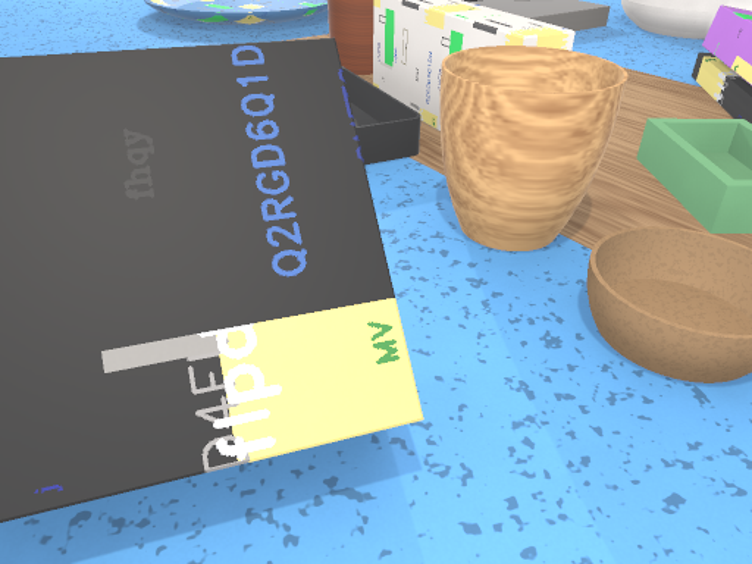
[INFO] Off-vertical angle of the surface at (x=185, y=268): 47 degrees
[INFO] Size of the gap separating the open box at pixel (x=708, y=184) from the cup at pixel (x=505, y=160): 4.9cm
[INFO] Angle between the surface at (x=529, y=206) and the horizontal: 76 degrees
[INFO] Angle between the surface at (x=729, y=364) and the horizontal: 75 degrees
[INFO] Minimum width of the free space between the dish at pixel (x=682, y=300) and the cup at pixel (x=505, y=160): 1.9cm
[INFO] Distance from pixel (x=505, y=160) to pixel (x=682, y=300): 6.8cm
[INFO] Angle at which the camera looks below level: 34 degrees
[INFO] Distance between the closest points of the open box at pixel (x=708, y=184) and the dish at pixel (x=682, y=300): 4.2cm
